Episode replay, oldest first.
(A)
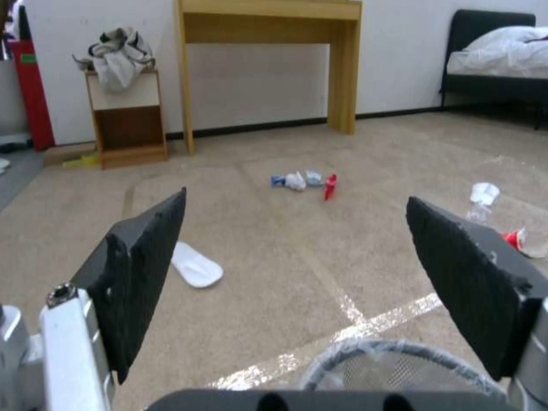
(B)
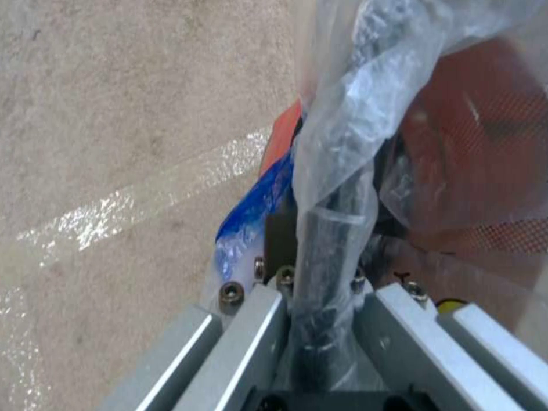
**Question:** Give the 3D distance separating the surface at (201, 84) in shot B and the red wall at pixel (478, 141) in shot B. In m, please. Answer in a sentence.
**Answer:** It comes to 0.37 m.

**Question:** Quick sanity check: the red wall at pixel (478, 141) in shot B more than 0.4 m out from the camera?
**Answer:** No.

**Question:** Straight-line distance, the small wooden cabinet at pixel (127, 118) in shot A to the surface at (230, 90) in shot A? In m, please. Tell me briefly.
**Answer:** ~0.85 m

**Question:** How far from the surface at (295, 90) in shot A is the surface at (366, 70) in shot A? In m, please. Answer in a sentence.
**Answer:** They're about 0.77 m apart.

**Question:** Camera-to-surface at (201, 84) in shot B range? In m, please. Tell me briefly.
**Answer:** Close to 0.43 m.

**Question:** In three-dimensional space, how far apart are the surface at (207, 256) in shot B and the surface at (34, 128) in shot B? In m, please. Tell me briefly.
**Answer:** Somewhere around 0.26 m.

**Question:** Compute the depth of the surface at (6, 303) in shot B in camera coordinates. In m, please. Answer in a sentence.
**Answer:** The surface at (6, 303) in shot B sits about 0.35 m away.

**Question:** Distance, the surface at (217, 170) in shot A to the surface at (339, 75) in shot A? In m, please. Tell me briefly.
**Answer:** Approximately 1.35 m.

